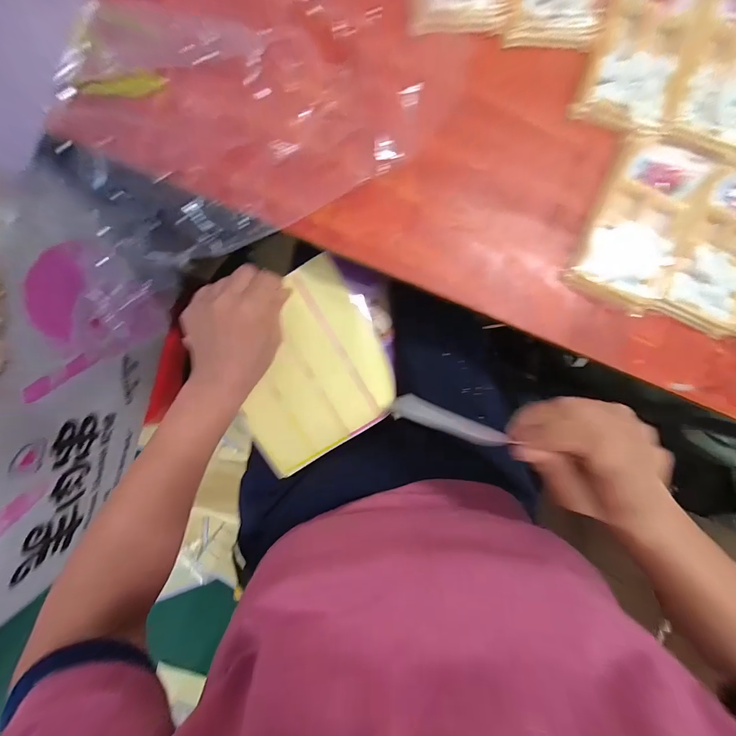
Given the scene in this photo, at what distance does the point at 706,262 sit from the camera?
29.8 centimetres

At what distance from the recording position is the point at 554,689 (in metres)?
0.167

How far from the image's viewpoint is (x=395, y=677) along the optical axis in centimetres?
16.7

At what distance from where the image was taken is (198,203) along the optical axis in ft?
0.905

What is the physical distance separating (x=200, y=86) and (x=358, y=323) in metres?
0.232

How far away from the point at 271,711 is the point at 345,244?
298 millimetres

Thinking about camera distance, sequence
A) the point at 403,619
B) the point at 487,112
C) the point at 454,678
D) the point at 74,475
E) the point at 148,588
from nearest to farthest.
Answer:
1. the point at 454,678
2. the point at 403,619
3. the point at 148,588
4. the point at 487,112
5. the point at 74,475

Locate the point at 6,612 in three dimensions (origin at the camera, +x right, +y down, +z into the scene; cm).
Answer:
(-42.0, 28.3, 39.1)

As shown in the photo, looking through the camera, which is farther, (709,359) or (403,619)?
(709,359)

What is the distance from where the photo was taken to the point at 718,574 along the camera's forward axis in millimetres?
248

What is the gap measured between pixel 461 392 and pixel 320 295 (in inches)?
7.43

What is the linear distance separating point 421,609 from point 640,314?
0.989 ft

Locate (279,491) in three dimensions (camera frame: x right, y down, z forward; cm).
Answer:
(-9.3, 13.0, 35.5)

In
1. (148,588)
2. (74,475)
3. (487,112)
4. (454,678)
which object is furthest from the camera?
(74,475)

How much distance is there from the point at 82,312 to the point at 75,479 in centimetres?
22.5

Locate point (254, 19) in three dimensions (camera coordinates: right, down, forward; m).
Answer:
(-0.089, -0.274, 0.265)

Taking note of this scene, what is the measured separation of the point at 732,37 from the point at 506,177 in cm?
21.3

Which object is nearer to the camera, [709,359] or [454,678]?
[454,678]

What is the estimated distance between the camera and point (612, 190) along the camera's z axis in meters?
0.293

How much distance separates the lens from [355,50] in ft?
0.888

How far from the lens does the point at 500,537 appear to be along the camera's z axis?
24.3 cm

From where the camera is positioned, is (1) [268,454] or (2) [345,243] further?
(1) [268,454]

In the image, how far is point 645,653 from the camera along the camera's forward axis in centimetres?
18.8
